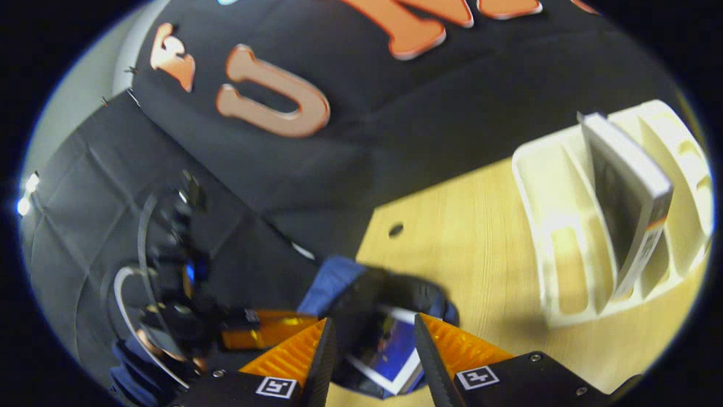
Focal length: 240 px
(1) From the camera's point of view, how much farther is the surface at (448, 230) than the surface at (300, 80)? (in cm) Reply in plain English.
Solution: How much farther the surface at (448, 230) is than the surface at (300, 80) from the camera: 12.6 cm.
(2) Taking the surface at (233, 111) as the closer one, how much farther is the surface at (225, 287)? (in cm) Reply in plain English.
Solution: The surface at (225, 287) is more remote from the camera than the surface at (233, 111) by 19.5 cm.
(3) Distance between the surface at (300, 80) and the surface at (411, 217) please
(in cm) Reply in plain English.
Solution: The actual distance between the surface at (300, 80) and the surface at (411, 217) is close to 53.9 cm.
